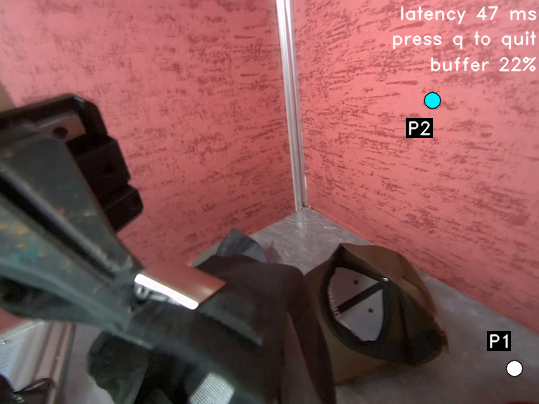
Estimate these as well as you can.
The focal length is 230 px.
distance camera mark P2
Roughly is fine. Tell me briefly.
Maybe 40 centimetres.

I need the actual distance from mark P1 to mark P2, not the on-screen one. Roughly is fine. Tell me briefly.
About 42 centimetres, straight-line.

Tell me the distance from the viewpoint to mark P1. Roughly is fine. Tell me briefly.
Roughly 34 centimetres.

